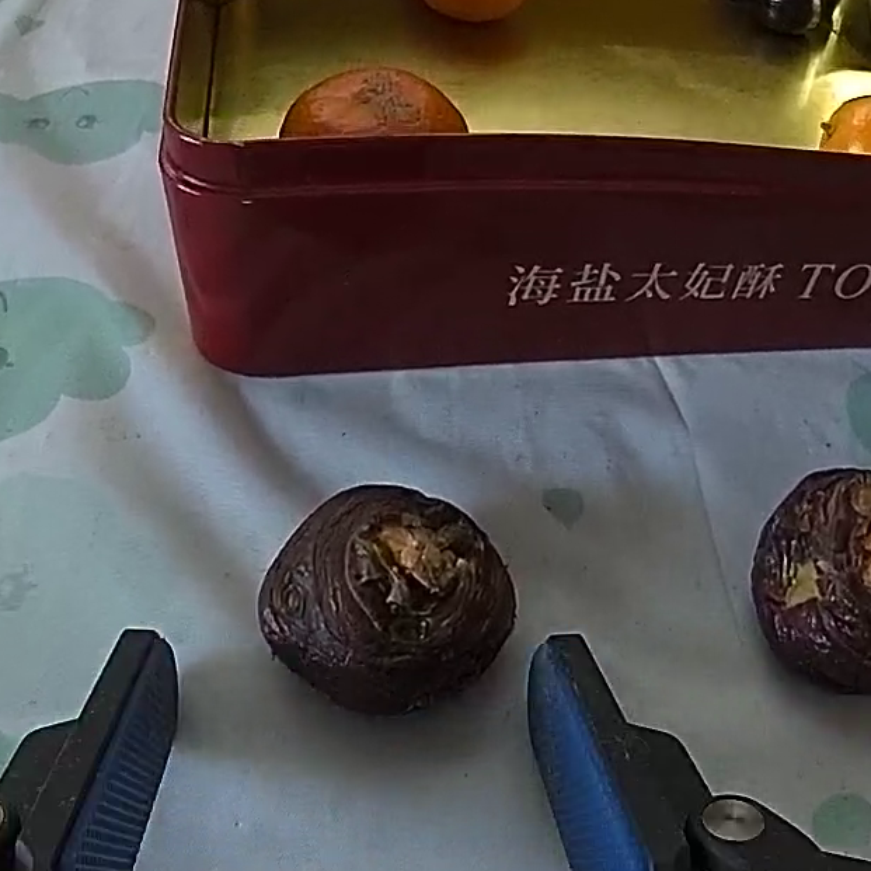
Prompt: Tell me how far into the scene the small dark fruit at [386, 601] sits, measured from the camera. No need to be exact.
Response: 11 centimetres.

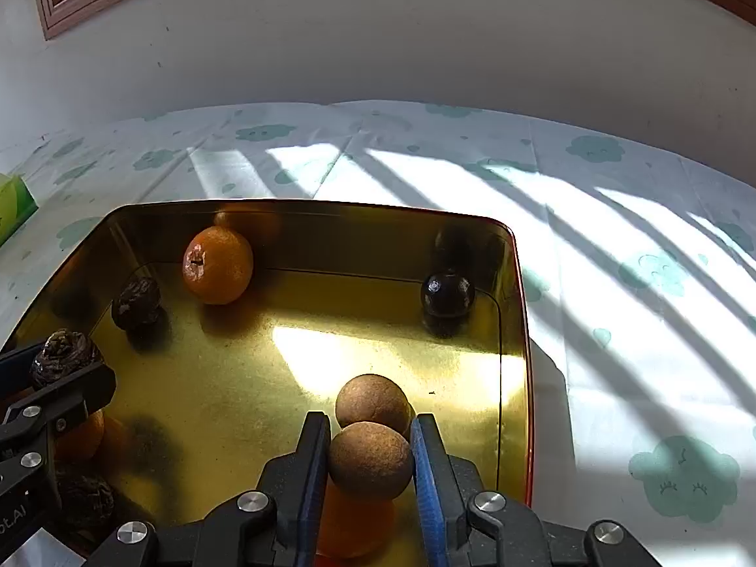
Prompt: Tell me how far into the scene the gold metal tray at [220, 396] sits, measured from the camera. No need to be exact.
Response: 18 centimetres.

